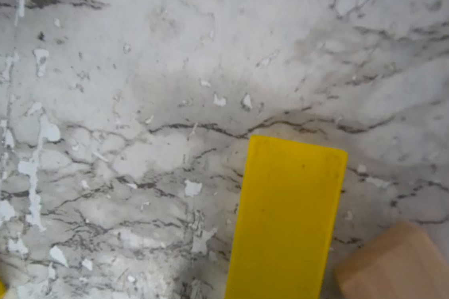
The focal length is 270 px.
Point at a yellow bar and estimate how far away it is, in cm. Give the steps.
Location: (294, 174)
Endpoints: (228, 274), (320, 290)
Apparent size = √((320 − 228)² + (290 − 274)²) = 93 px
Actual size ≈ 2.9 cm
Depth = focal length × actual size ÷ apparent size = 270 × 2.9 ÷ 93 = 8.4 cm
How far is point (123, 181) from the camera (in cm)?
10.5
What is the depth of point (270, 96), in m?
0.094
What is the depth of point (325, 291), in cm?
9.8
